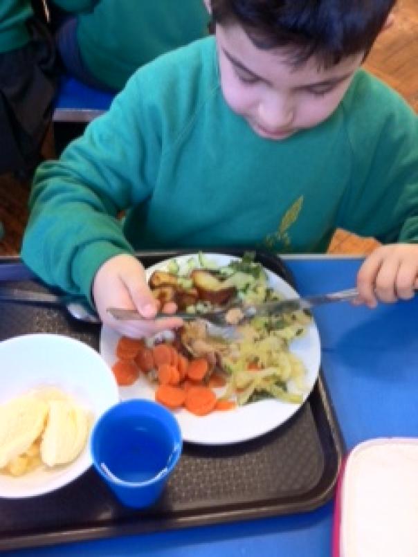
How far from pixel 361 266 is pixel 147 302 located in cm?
30

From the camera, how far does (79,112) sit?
4.79 ft

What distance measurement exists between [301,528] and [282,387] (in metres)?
0.16

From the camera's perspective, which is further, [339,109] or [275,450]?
[339,109]

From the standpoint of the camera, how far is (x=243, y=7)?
589 millimetres

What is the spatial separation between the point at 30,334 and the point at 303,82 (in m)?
0.40

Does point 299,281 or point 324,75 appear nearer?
point 324,75

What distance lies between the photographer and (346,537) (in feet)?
1.98

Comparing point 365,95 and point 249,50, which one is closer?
point 249,50

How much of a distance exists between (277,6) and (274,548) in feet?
1.62

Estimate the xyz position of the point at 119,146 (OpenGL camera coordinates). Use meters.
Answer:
(-0.12, 0.17, -0.85)

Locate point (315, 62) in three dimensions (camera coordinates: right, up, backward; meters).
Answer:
(0.10, 0.21, -0.63)

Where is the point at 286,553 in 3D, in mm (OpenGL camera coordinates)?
(73, -258, -614)

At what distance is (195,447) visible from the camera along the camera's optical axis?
68 centimetres

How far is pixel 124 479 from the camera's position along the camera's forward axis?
0.60 m

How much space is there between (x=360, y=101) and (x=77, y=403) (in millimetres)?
536

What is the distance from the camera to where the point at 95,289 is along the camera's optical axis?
76cm

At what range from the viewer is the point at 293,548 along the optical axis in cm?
62

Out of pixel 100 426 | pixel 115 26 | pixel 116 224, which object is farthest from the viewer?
pixel 115 26

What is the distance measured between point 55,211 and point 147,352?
8.7 inches

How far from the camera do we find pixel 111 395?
66 cm

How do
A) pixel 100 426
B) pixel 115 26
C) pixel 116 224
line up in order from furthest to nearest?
pixel 115 26
pixel 116 224
pixel 100 426

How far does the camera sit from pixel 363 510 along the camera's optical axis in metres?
0.62
